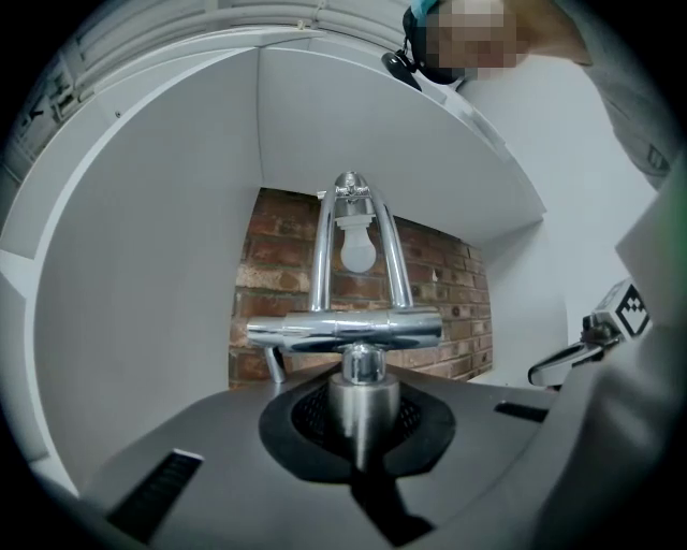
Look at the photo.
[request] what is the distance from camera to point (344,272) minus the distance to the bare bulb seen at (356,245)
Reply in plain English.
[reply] Measured from the camera, point (344,272) sits behind the bare bulb seen at (356,245) by 18.5 centimetres.
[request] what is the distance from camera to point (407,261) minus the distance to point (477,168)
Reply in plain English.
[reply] Measured from the camera, point (407,261) sits behind point (477,168) by 22.3 centimetres.
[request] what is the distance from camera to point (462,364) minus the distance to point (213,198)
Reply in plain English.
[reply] Measured from the camera, point (462,364) sits behind point (213,198) by 29.6 centimetres.
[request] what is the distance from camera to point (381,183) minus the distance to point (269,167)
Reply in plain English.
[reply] Measured from the camera, point (381,183) sits behind point (269,167) by 4.0 centimetres.
